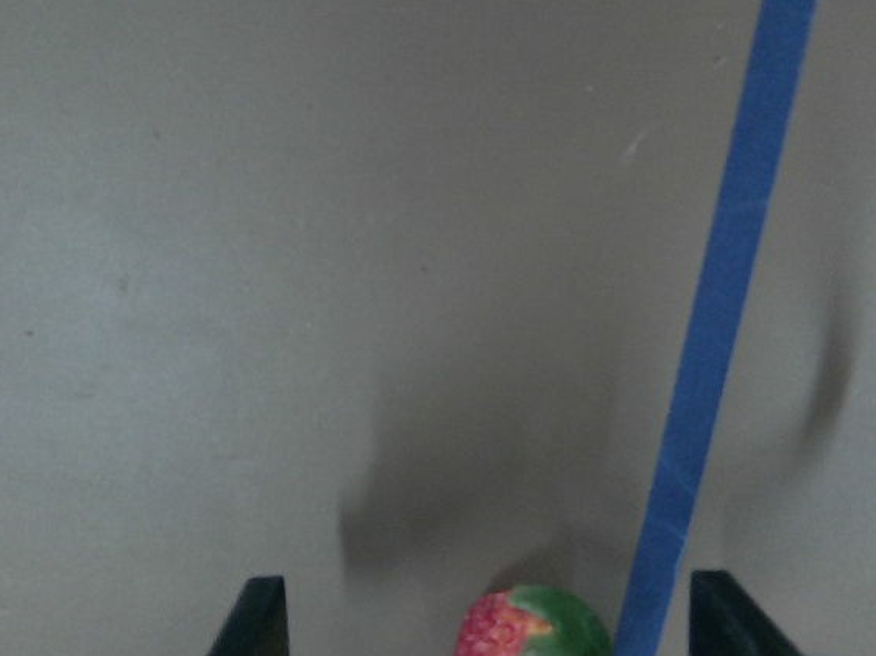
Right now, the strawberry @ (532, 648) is 1.9 centimetres from the gripper tips.
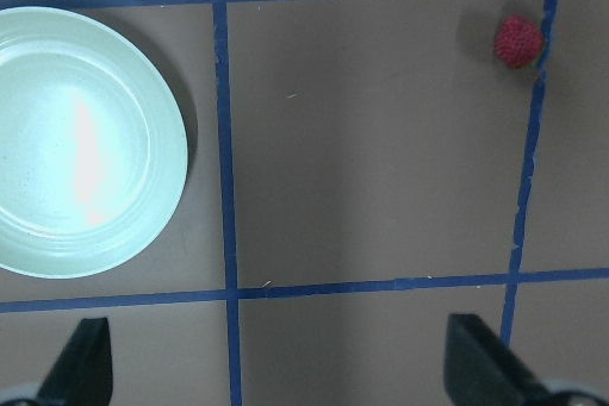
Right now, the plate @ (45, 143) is 31.1 centimetres from the gripper tips.
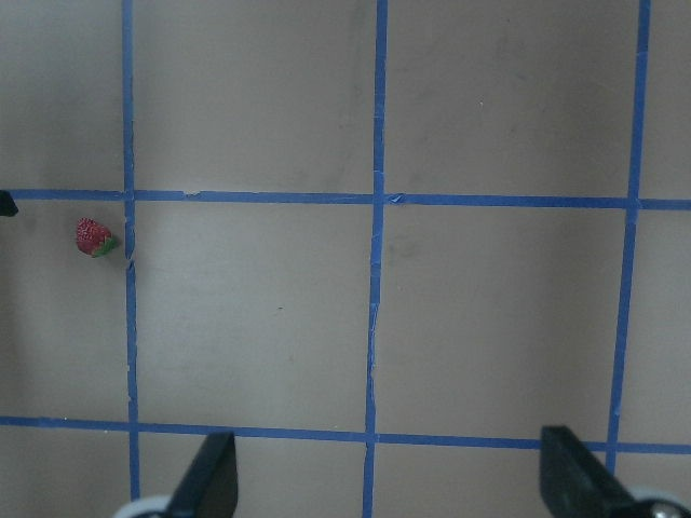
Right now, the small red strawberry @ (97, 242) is 40.5 centimetres from the gripper tips.
